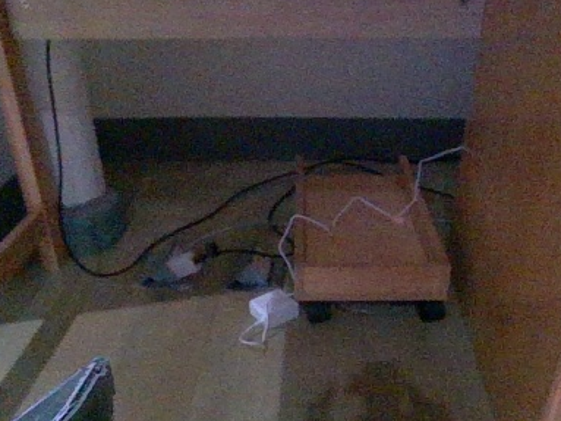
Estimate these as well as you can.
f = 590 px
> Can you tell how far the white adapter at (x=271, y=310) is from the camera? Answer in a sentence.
The picture puts the white adapter at (x=271, y=310) at a depth of 97 centimetres.
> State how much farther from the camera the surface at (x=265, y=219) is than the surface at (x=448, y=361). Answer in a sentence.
The camera's distance to the surface at (x=265, y=219) is greater than its distance to the surface at (x=448, y=361) by 44 centimetres.
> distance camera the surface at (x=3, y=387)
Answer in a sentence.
Relative to the camera, the surface at (x=3, y=387) sits at a depth of 84 centimetres.
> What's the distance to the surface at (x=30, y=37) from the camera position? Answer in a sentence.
In this image, the depth of the surface at (x=30, y=37) is roughly 94 centimetres.
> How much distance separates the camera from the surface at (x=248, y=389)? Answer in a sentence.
Relative to the camera, the surface at (x=248, y=389) sits at a depth of 83 centimetres.
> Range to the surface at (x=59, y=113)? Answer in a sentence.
In this image, the depth of the surface at (x=59, y=113) is roughly 108 centimetres.
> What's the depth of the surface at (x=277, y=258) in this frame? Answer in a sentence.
The camera is separated from the surface at (x=277, y=258) by 115 centimetres.
